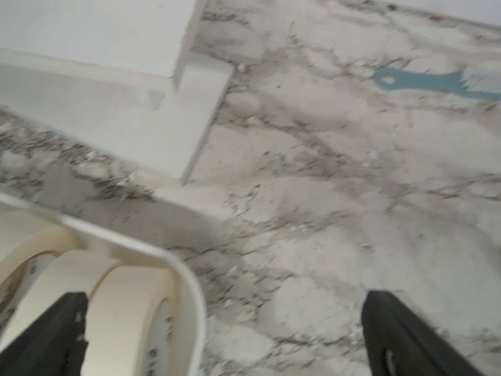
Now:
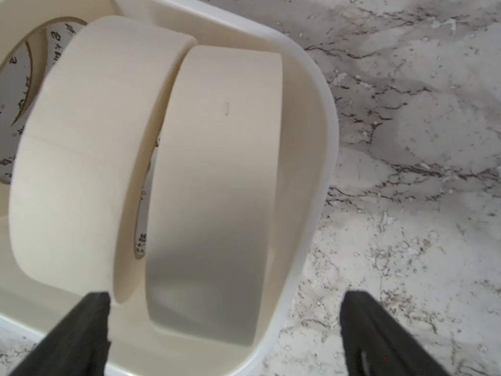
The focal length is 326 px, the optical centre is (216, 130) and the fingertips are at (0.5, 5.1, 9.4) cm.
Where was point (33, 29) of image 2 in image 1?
[21, 263]
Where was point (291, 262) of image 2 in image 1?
out of view
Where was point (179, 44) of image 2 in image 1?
[106, 267]
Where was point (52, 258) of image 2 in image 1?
out of view
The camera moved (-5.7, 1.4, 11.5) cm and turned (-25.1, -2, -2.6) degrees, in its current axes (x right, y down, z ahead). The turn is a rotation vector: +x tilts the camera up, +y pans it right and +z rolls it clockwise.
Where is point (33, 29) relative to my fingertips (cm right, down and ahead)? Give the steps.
Match in image 1: (21, 263)
Lens distortion: small, but non-square pixels can throw off triangulation
Estimated depth ~ 12.6 cm
Right of the camera ~ -7.1 cm
Down from the camera ~ -3.6 cm
Offset = (right, down, depth) - fingertips = (-7.1, -3.6, 12.6) - (0.5, 5.1, 9.4) = (-7.6, -8.7, 3.2) cm
Between the fingers? no
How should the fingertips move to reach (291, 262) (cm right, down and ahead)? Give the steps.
Match in image 1: out of view, so can't triangulate
Estimated depth ~ 14.6 cm
Right of the camera ~ 3.4 cm
Down from the camera ~ 5.5 cm
Offset = (right, down, depth) - fingertips = (3.4, 5.5, 14.6) - (0.5, 5.1, 9.4) = (2.9, 0.4, 5.2) cm
Between the fingers? no
